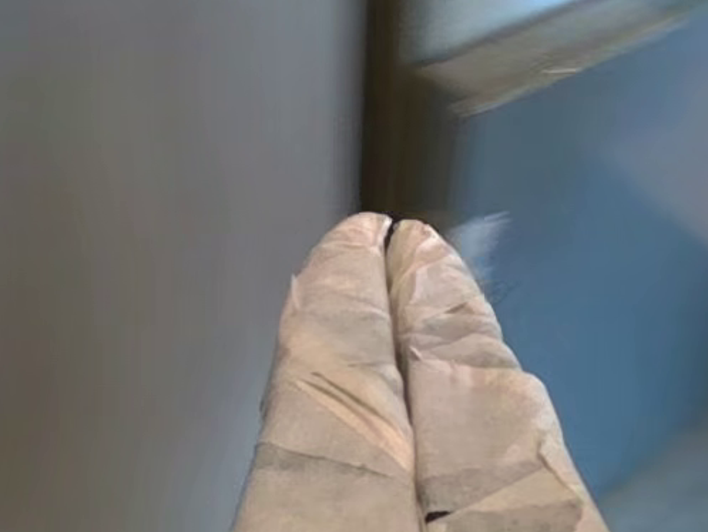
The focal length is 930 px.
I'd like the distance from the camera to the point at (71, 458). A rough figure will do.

27in.

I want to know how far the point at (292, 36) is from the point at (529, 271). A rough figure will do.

12in.

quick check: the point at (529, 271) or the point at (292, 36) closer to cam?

The point at (292, 36).

